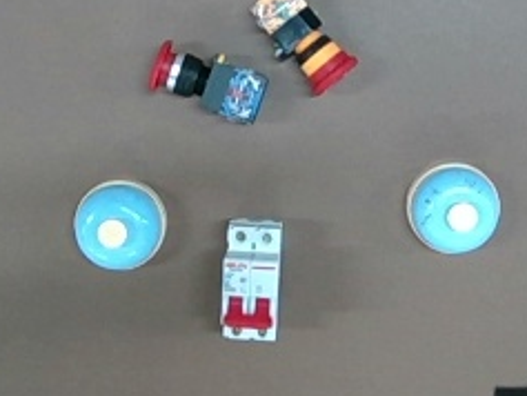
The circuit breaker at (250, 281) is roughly 3.7cm across.
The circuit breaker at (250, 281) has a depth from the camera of 55.3cm.
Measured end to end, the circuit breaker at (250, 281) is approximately 7.8cm.
